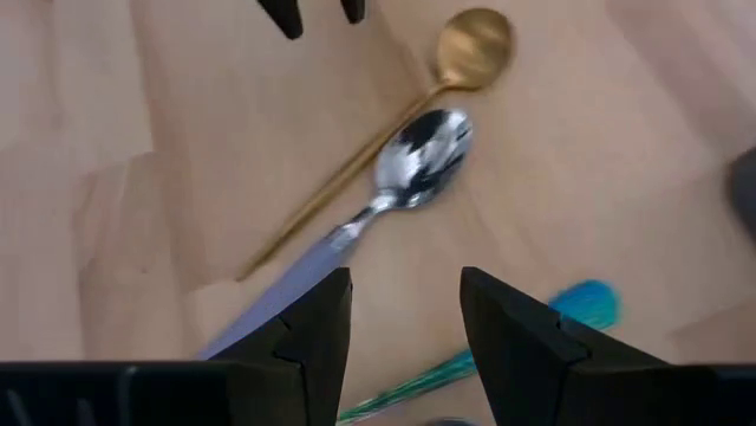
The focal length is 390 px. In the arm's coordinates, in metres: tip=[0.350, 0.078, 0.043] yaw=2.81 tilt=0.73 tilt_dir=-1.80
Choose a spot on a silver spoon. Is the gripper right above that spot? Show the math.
Silver spoon: at (421, 157)
Where the gripper would land: (413, 308)
Error right in the picture ≈ 0.005 m
Error up in the picture ≈ 0.064 m
Picture right, in the arm's axes = (cos(yaw), sin(yaw)) = (cos(2.81), sin(2.81)) = (-0.946, 0.326)
Picture up, in the arm's axes = (-sin(yaw), cos(yaw)) = (-0.326, -0.946)
Move = error right × picture right + error up × picture up = 0.005 × (-0.946, 0.326) + 0.064 × (-0.326, -0.946) = (-0.026, -0.059) m
Target = tip + move = (0.350, 0.078) + (-0.026, -0.059) = (0.324, 0.019) m
Distance to move = √((-0.026)² + (-0.059)²) = 0.064 m
Lined up (within 0.02 m)? 0.064 ≥ 0.02, so no
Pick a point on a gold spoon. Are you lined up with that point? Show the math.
Gold spoon: at (474, 51)
Where the gripper would land: (413, 308)
Error right in the picture ≈ 0.033 m
Error up in the picture ≈ 0.121 m
Picture right, in the arm's axes = (cos(yaw), sin(yaw)) = (cos(2.81), sin(2.81)) = (-0.946, 0.326)
Picture up, in the arm's axes = (-sin(yaw), cos(yaw)) = (-0.326, -0.946)
Move = error right × picture right + error up × picture up = 0.033 × (-0.946, 0.326) + 0.121 × (-0.326, -0.946) = (-0.071, -0.104) m
Target = tip + move = (0.350, 0.078) + (-0.071, -0.104) = (0.279, -0.026) m
Distance to move = √((-0.071)² + (-0.104)²) = 0.126 m
Lined up (within 0.02 m)? 0.126 ≥ 0.02, so no
